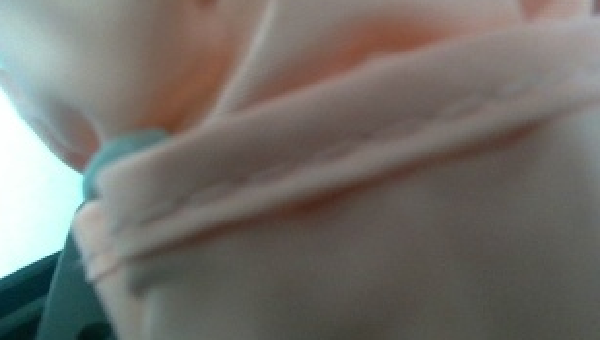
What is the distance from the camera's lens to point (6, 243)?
12.5 centimetres

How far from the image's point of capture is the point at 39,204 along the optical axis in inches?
5.08

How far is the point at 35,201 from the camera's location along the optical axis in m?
0.129

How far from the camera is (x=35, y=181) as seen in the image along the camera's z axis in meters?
0.132

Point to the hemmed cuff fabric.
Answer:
[391,204]
